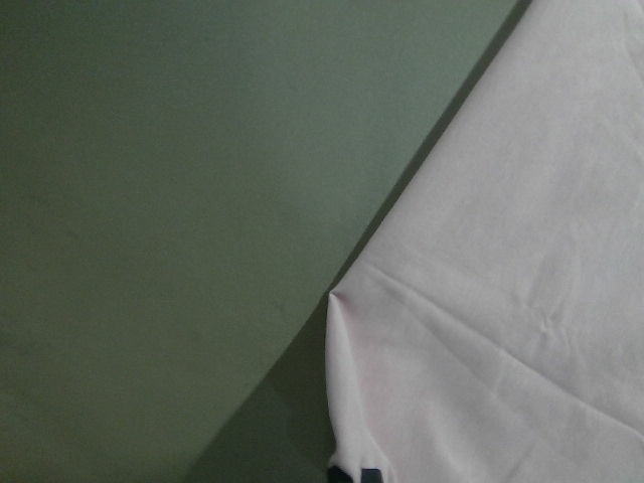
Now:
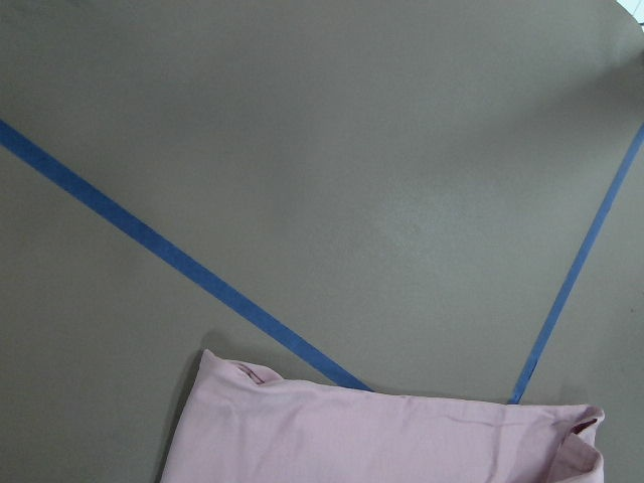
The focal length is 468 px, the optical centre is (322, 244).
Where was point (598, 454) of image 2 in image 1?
out of view
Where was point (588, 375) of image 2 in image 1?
out of view
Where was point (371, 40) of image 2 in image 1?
out of view
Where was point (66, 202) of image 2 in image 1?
out of view
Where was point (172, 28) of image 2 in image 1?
out of view
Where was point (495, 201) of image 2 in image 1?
out of view
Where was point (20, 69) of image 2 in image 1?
out of view
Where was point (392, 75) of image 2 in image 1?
out of view
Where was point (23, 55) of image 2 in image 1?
out of view
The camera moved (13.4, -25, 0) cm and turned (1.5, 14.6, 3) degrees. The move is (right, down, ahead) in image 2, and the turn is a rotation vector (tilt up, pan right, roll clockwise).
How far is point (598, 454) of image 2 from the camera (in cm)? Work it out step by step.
Same point in image 1: out of view, so can't triangulate
Estimated depth: about 35.2 cm
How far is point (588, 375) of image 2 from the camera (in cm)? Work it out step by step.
Same point in image 1: out of view, so can't triangulate
Estimated depth: about 37.0 cm
